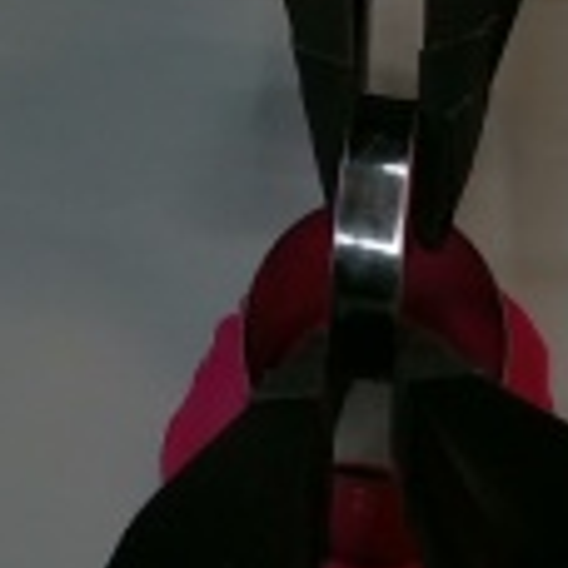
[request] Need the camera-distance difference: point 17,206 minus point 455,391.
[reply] The depth of point 17,206 exceeds that of point 455,391 by 112 millimetres.
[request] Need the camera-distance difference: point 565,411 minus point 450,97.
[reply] The depth of point 565,411 exceeds that of point 450,97 by 31 millimetres.
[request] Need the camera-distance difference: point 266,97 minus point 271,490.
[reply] The depth of point 266,97 exceeds that of point 271,490 by 148 millimetres.
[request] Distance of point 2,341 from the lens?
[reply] Measured from the camera, point 2,341 is 203 millimetres away.
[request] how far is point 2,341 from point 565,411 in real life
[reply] The actual distance between point 565,411 and point 2,341 is close to 141 millimetres.
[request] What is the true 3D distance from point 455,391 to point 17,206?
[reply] Point 455,391 and point 17,206 are 153 millimetres apart.
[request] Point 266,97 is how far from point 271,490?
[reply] From point 271,490 to point 266,97 it is 160 millimetres.
